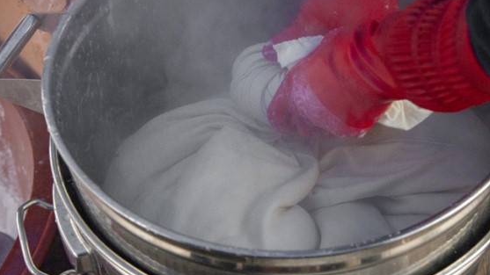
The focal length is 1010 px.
What distance separates the steel pot rim located at (217, 247) from the camera (cm)? Answer in JSON.
=> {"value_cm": 81.8}
Say the depth of the white cloth located at (293, 171). Use cm. Answer in JSON.
=> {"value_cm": 109.6}
What's the depth to the red rubber glove located at (385, 71) (cm)? Answer in JSON.
=> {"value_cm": 90.2}
